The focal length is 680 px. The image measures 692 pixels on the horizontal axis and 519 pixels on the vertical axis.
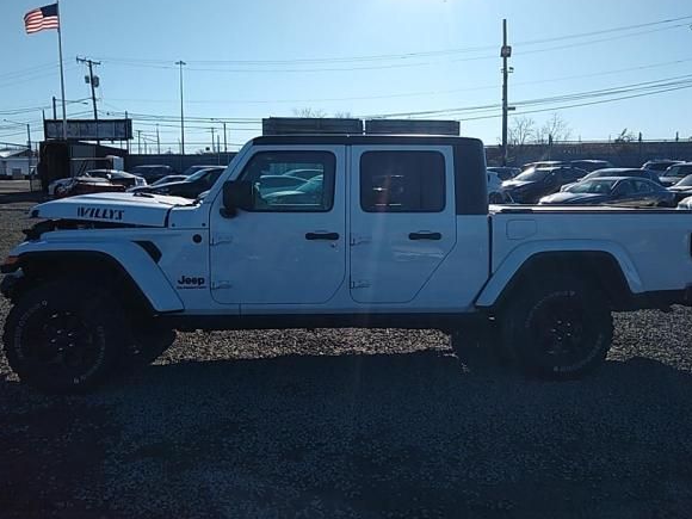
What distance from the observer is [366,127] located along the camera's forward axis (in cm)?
787

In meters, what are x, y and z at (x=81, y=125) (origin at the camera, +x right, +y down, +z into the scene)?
(-23.36, -11.82, 59.93)

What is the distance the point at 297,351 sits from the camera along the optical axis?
6.61m

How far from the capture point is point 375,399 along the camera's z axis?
17.5ft

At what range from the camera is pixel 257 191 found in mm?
5396

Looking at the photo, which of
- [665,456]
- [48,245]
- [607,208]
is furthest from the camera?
[607,208]

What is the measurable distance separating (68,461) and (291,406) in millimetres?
1626

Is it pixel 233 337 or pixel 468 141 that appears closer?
pixel 468 141

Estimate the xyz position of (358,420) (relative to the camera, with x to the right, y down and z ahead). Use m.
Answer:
(0.09, 1.16, 4.90)

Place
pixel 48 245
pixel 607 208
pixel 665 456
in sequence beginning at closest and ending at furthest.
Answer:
pixel 665 456
pixel 48 245
pixel 607 208

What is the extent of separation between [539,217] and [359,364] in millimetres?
2080

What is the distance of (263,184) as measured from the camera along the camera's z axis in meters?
5.45

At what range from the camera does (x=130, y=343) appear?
5.47 metres

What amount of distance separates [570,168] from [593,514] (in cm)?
2754

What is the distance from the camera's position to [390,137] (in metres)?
5.55

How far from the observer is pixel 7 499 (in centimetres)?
375

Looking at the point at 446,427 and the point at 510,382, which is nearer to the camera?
the point at 446,427

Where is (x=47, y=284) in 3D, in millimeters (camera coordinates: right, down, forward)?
(-2341, 196, 5328)

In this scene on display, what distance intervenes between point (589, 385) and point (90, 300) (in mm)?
4102

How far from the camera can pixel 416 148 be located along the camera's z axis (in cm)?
557

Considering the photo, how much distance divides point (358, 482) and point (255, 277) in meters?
2.01

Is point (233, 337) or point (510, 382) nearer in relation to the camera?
point (510, 382)

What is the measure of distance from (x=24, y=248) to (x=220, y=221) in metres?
1.51
